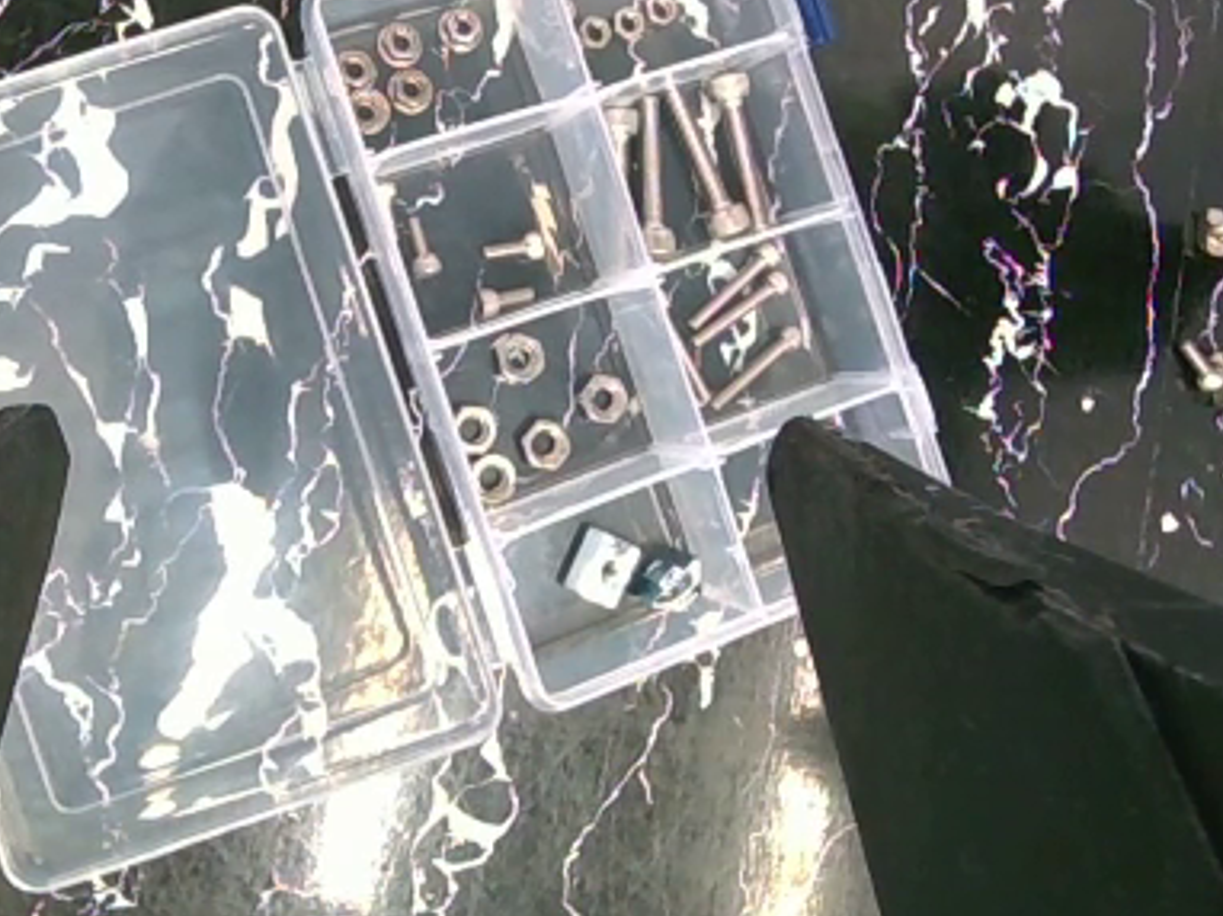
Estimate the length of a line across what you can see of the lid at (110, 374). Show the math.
Physical size ~ 21.1 cm
Opposite edges: (10, 80), (259, 813)
Size in pixels = sqrt((259 - 10)**2 + (813 - 80)**2) = 774 px
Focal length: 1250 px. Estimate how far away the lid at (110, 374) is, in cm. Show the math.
Depth = focal length * physical size / size in pixels = 1250 * 21.1 / 774 = 34.1 cm
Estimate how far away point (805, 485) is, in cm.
14.0
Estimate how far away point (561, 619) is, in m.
0.359
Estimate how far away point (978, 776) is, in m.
0.097
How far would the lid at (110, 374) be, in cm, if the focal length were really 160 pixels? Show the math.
Depth = focal length * physical size / size in pixels = 160 * 21.1 / 774 = 4.4 cm
